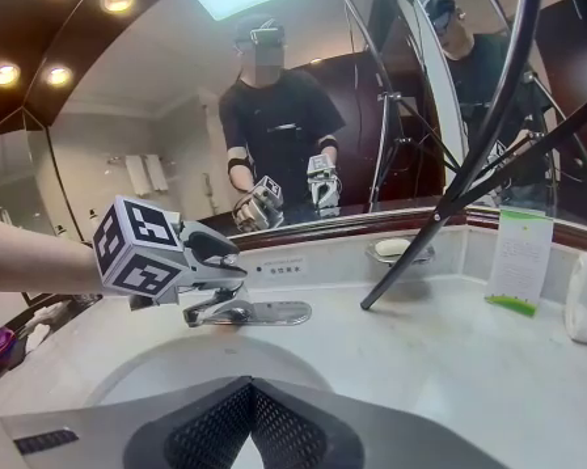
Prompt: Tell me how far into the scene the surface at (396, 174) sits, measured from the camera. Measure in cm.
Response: approximately 86.4 cm

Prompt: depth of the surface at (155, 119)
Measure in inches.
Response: approximately 66.2 in

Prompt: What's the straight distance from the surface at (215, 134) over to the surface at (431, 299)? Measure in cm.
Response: approximately 205.7 cm

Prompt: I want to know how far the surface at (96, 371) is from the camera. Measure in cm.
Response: approximately 20.7 cm

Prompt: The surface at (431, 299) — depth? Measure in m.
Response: approximately 0.302 m

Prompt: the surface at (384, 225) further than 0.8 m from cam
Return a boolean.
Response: false

